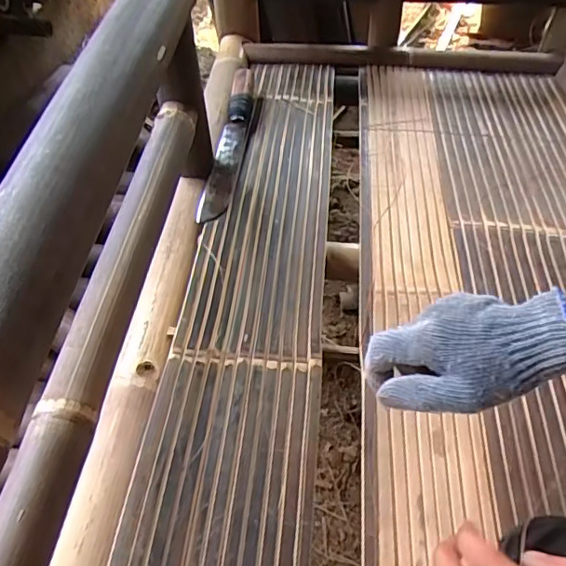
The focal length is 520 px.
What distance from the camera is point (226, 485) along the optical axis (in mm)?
474

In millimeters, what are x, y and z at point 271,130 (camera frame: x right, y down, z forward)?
(-18, -238, 819)

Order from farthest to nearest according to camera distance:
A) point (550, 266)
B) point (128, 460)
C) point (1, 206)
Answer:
point (550, 266), point (128, 460), point (1, 206)

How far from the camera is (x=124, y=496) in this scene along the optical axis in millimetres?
472

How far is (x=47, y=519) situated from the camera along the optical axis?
0.358 m

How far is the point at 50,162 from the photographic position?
35.0 cm

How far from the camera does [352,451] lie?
0.842 m

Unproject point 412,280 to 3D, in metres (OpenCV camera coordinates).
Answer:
(0.154, -0.003, 0.622)

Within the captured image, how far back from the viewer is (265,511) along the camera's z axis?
459mm

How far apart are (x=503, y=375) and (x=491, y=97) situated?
68.3 centimetres

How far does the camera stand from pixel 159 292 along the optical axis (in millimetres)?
614

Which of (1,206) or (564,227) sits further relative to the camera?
(564,227)

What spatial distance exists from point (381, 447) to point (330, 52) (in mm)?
743

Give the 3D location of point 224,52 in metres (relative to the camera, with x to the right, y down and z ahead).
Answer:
(-0.106, -0.418, 0.950)

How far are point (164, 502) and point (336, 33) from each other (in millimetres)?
1029

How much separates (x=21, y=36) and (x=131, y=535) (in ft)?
3.999

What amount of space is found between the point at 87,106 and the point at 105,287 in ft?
0.501

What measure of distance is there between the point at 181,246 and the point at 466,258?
35.8cm

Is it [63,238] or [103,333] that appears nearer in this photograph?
[63,238]

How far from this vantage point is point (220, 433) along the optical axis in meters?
0.504

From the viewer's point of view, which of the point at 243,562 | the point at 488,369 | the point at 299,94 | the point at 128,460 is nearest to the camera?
the point at 488,369

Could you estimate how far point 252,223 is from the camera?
671 millimetres

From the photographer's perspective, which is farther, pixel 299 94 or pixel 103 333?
pixel 299 94
